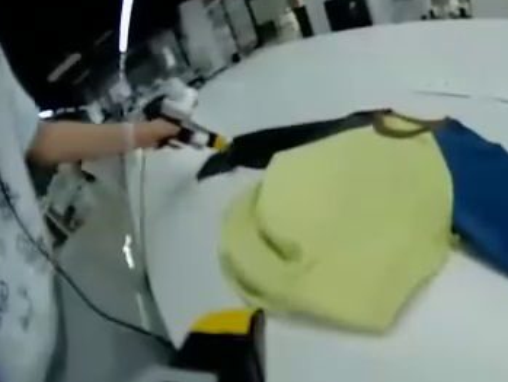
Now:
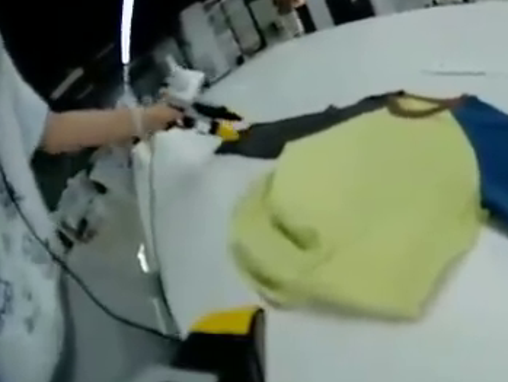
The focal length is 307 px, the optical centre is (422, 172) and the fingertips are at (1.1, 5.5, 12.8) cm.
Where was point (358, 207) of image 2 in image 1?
[339, 224]
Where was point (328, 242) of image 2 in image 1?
[309, 256]
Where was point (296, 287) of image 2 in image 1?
[278, 297]
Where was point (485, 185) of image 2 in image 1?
[457, 211]
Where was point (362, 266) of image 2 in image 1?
[339, 281]
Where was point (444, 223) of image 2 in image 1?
[418, 245]
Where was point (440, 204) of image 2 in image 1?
[414, 226]
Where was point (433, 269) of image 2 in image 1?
[404, 288]
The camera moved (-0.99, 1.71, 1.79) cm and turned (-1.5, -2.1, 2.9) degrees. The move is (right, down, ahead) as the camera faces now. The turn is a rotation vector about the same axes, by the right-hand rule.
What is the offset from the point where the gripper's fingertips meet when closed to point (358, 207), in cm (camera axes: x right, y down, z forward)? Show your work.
In image 1: (339, 224)
Lens distortion: too large to triangulate
Depth by eye ≈ 31.8 cm
Right of the camera ≈ -6.7 cm
Down from the camera ≈ 3.8 cm
From the fingertips = (right, down, depth) − fingertips = (-6.7, 3.8, 31.8) − (1.1, 5.5, 12.8) = (-7.8, -1.7, 19.0) cm
Between the fingers? no
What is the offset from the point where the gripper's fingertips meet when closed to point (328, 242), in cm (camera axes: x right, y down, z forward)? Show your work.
In image 1: (309, 256)
Lens distortion: too large to triangulate
Depth by eye ≈ 26.8 cm
Right of the camera ≈ -8.6 cm
Down from the camera ≈ 6.5 cm
From the fingertips = (right, down, depth) − fingertips = (-8.6, 6.5, 26.8) − (1.1, 5.5, 12.8) = (-9.7, 1.0, 14.0) cm
Between the fingers? no
